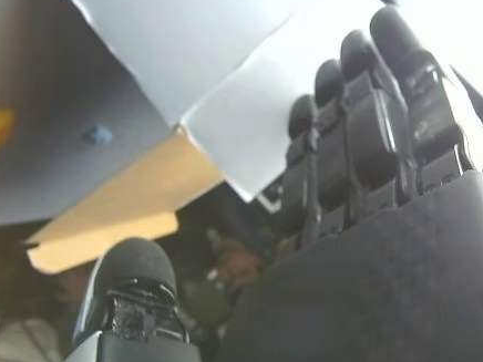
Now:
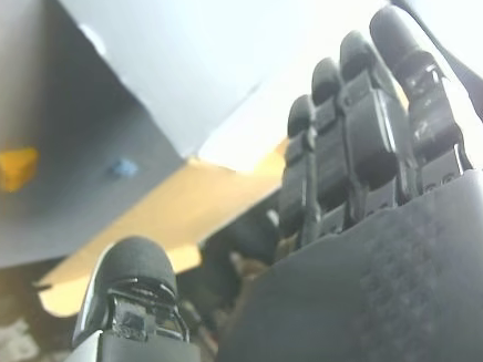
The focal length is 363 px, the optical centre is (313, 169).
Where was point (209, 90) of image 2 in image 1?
[195, 64]
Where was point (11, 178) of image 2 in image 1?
out of view
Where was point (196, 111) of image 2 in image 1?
[182, 83]
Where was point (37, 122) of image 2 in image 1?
[14, 85]
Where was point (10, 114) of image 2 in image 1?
out of view
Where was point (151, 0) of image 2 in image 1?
out of view
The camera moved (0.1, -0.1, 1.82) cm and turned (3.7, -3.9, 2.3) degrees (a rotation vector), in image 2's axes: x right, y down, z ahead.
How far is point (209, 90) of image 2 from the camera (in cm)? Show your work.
Match in image 1: (195, 64)
Lens distortion: small
Without the rotation = (195, 64) rotated by (-3.7, 3.9, -2.3) degrees = (220, 95)
Disparity in x = 220 − 209 = 11 px
Pixels from centre = 220 − 313 = -93 px
Depth = (focal length × move right − pixels from centre × move ahead) / disparity = (363 × 0.1 − (-93) × 1.82) / 11 = (36.3 − (-169.26)) / 11 = 205.56 / 11 = 18.7 cm
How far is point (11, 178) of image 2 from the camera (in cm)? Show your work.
Match in image 1: out of view, so can't triangulate
Depth by eye ≈ 32.2 cm
